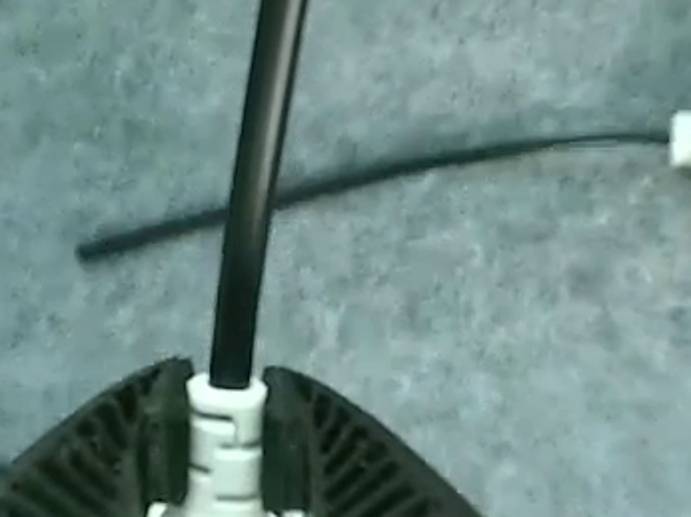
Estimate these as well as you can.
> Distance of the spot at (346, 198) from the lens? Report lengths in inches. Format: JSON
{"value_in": 7.8}
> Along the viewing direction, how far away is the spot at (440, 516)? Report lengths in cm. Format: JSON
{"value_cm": 9.7}
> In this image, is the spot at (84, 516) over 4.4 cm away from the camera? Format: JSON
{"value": true}
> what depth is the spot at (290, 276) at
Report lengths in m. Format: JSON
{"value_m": 0.201}
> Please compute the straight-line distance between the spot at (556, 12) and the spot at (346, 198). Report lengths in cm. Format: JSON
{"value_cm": 5.8}
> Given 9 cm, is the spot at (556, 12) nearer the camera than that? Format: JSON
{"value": false}
